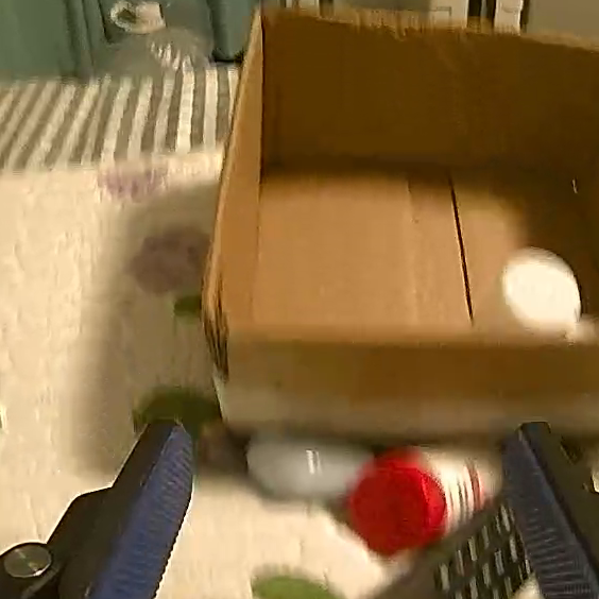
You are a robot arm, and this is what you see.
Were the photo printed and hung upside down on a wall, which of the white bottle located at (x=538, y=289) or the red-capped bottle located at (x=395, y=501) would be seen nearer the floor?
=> the white bottle
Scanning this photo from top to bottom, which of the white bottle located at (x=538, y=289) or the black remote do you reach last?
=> the black remote
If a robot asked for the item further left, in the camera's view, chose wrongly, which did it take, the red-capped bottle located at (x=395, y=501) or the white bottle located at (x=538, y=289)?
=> the white bottle
